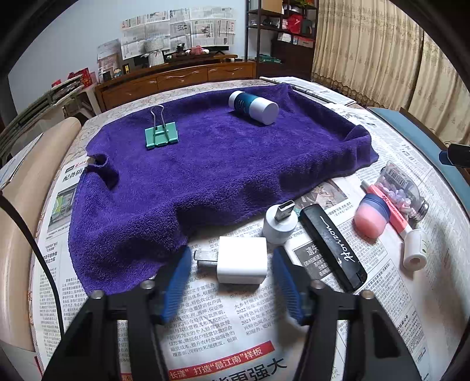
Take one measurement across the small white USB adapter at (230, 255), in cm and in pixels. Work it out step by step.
True span ≈ 2.9 cm
Edge pixels: (230, 283), (231, 236)
Apparent span = √((231 - 230)² + (283 - 236)²) = 47 px
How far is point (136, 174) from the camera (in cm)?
17.5
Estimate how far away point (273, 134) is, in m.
0.22
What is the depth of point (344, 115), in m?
0.30
